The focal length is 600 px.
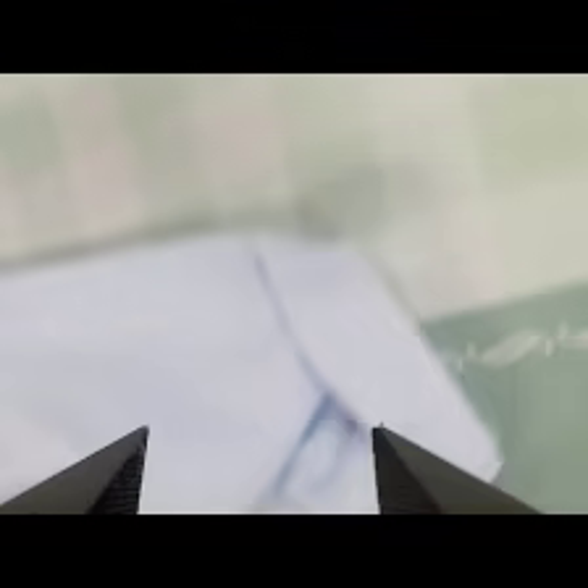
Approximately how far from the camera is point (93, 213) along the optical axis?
327 millimetres

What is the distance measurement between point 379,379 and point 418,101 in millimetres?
124

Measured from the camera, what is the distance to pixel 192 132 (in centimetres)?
29.7

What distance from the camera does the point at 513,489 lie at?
0.27 meters

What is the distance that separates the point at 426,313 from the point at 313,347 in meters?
0.06

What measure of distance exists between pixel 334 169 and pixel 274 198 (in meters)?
0.03

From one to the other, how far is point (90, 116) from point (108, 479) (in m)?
0.22

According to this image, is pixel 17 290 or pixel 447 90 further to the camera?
pixel 17 290

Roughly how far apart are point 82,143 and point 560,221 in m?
0.23

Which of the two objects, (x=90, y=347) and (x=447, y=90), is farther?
(x=90, y=347)

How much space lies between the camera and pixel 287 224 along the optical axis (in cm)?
28.8

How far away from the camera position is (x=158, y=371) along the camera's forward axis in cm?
33.1

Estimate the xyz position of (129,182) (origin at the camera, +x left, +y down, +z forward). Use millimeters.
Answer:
(66, -76, 315)

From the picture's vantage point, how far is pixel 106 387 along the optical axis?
34.6 cm

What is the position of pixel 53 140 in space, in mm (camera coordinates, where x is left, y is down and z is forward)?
(108, -100, 325)

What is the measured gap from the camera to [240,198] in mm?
294

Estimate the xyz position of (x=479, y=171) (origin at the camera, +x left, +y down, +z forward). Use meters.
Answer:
(-0.093, -0.064, 0.251)

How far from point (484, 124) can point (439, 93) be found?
0.075 feet

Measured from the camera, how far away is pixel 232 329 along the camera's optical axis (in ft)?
1.01

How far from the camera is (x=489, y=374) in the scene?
0.26 meters
